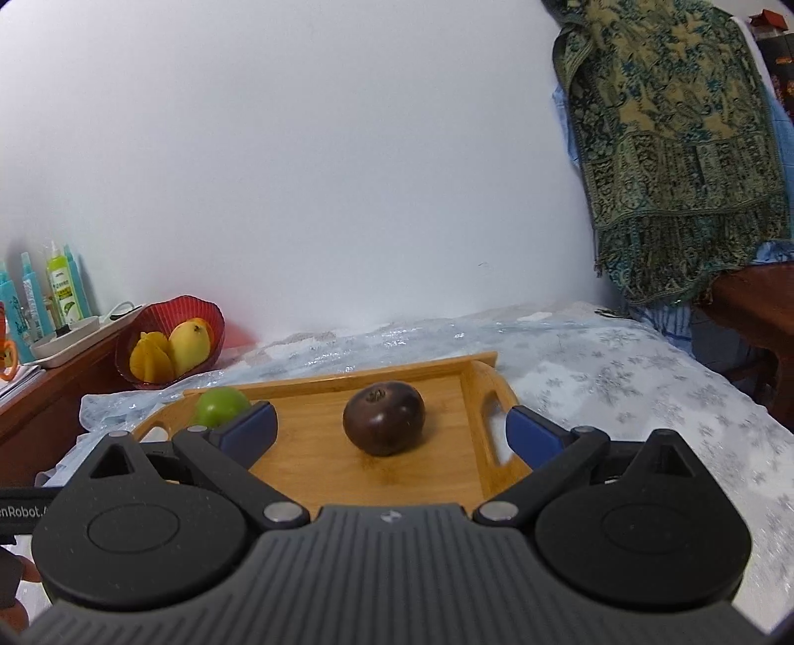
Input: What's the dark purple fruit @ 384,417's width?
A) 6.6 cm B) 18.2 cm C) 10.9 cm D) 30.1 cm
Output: A
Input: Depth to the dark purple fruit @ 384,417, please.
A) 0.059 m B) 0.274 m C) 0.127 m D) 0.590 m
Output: B
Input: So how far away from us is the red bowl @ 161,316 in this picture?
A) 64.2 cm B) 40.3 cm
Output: A
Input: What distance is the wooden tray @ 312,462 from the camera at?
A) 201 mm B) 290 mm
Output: B
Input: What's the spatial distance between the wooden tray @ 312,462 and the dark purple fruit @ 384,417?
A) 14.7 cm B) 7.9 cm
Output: B
